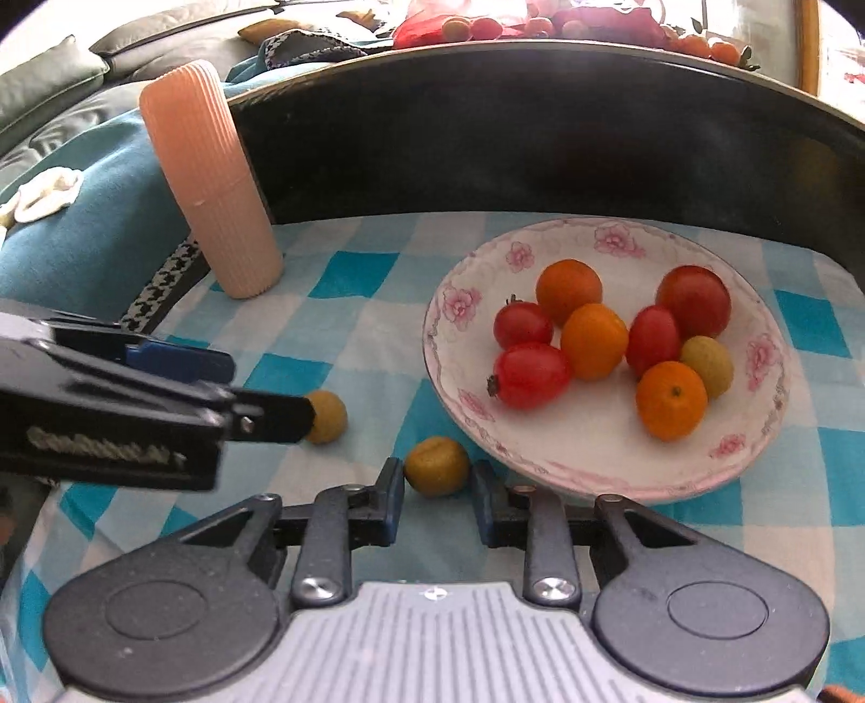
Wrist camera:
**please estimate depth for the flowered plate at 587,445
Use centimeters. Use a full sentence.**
The camera is separated from the flowered plate at 587,445 by 16.3 centimeters.

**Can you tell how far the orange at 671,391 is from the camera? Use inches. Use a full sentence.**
Along the camera's viewing axis, the orange at 671,391 is 5.6 inches out.

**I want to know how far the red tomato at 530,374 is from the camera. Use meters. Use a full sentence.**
The red tomato at 530,374 appears at a camera distance of 0.165 meters.

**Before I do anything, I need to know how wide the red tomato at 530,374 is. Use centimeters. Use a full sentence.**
Width-wise, the red tomato at 530,374 comes in at 3.1 centimeters.

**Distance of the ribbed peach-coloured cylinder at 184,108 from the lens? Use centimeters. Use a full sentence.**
Measured from the camera, the ribbed peach-coloured cylinder at 184,108 is 17.3 centimeters away.

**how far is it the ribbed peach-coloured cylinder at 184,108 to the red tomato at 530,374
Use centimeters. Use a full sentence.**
A string stretched from the ribbed peach-coloured cylinder at 184,108 to the red tomato at 530,374 would measure 25.8 centimeters.

